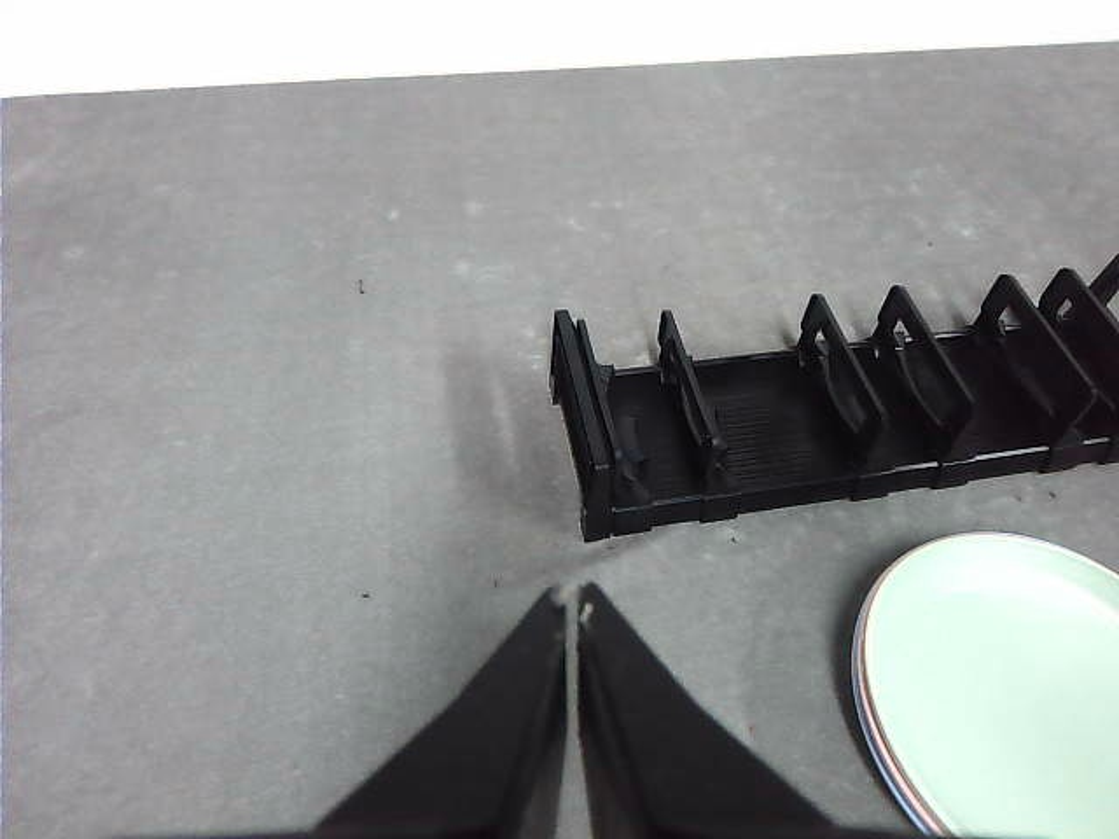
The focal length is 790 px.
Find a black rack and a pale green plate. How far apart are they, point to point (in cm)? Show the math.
Black rack: at (829, 418), depth ≈ 51.6 cm
Pale green plate: at (985, 654), depth ≈ 43.8 cm
Offset in the image plane ≈ 14.3 cm
Depth offset = 51.6 - 43.8 = 7.8 cm
Distance = √(offset in the image plane² + depth offset²) = √(14.3² + 7.8²) = 16.3 cm
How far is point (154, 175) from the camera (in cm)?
64.8
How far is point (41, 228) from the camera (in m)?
0.606
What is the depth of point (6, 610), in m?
0.428
